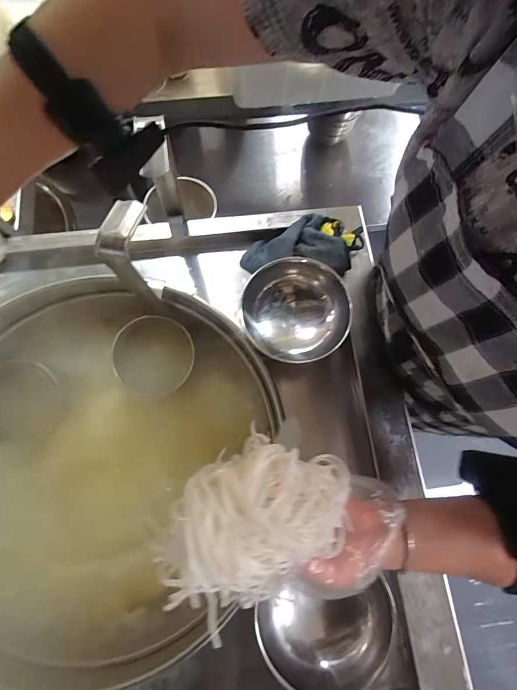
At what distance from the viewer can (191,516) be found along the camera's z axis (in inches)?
9.01

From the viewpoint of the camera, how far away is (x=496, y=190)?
19.4 centimetres

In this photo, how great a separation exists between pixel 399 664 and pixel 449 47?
0.608 meters

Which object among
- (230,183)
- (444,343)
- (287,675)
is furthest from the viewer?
(230,183)

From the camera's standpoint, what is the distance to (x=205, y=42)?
24.4 cm

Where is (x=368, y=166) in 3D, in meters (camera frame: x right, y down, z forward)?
(0.420, -0.684, 1.376)

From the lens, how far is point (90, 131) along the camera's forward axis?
27.0cm

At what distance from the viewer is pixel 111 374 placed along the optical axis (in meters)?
0.634

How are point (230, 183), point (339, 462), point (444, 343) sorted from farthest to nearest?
point (230, 183) → point (339, 462) → point (444, 343)

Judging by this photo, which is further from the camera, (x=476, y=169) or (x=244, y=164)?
(x=244, y=164)

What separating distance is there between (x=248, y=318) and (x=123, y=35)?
1.056 feet

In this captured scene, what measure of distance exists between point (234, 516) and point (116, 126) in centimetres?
29.7

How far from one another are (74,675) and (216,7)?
65.5cm

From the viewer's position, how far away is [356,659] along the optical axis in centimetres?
40.1

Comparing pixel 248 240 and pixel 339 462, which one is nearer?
pixel 339 462

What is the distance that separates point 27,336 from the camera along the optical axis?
0.553 metres

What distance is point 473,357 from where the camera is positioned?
253mm

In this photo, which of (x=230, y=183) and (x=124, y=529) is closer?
(x=124, y=529)

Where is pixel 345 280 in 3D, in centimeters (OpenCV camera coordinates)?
(13.5, -10.1, 55.8)

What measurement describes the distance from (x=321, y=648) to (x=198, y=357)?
412mm

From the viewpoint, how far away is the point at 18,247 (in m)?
0.560

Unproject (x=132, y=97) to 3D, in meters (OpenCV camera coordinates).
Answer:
(-0.093, -0.183, 0.266)

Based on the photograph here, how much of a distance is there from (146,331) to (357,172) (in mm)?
1175
